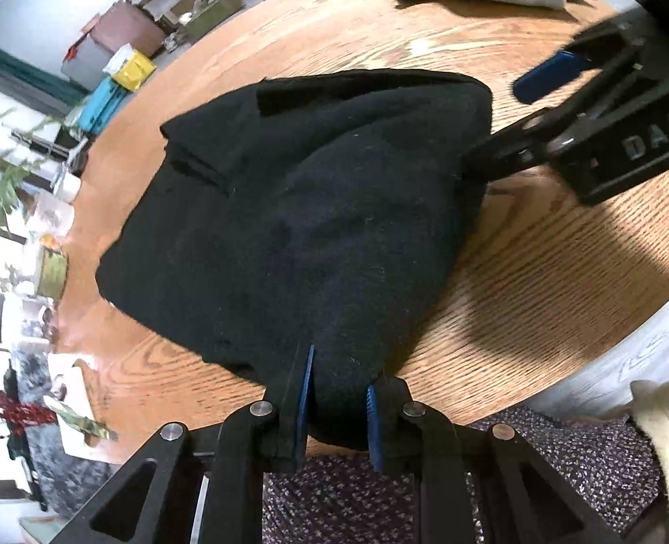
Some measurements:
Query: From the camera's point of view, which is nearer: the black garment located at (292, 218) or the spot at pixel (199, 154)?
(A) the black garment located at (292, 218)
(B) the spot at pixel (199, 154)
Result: A
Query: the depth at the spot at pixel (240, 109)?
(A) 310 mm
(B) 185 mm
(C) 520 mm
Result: B
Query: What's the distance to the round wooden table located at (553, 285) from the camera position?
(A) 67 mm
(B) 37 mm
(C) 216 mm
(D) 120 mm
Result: D
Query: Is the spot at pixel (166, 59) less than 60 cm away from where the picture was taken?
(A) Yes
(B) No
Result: B
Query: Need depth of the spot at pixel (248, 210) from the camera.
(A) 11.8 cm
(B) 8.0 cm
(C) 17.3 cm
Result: C
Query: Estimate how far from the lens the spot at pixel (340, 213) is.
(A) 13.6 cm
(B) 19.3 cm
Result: A
